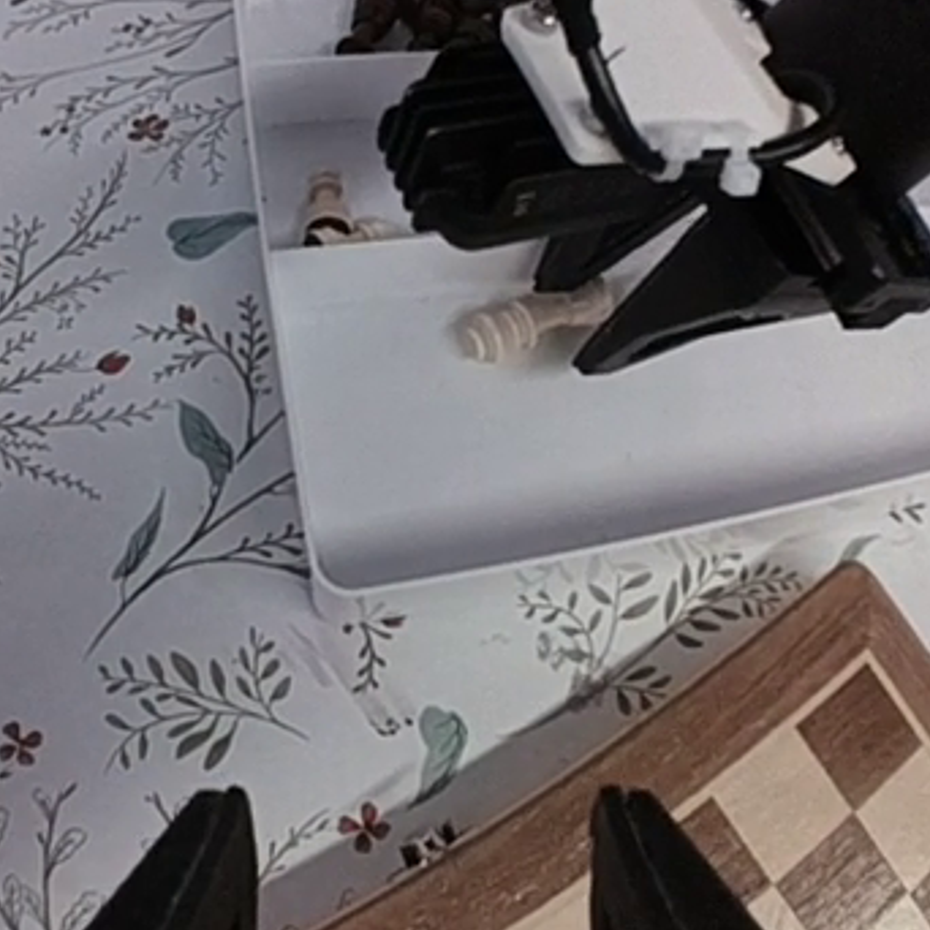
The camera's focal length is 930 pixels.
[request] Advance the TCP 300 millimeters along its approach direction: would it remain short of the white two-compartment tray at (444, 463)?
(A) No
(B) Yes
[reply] A
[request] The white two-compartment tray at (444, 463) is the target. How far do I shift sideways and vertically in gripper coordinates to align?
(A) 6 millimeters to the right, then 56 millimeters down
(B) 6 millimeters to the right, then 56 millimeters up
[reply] A
